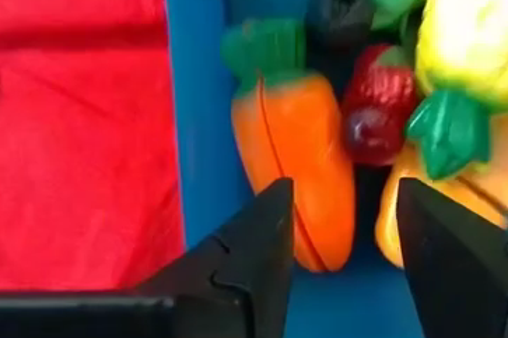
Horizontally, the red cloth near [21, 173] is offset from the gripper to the left.
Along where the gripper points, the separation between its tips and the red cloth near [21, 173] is 6.9 cm.
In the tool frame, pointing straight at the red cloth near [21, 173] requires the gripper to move down.
